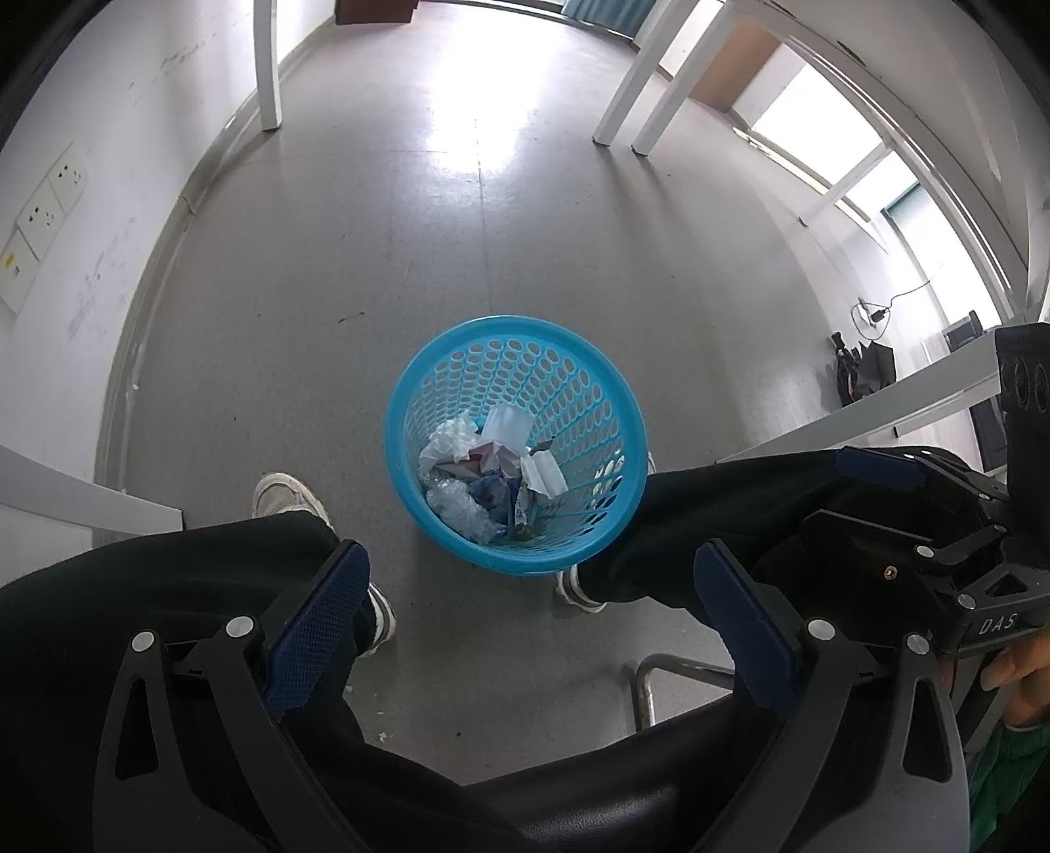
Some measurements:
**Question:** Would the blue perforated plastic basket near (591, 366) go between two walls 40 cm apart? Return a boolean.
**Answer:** true

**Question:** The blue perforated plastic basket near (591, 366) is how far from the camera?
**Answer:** 0.442 m

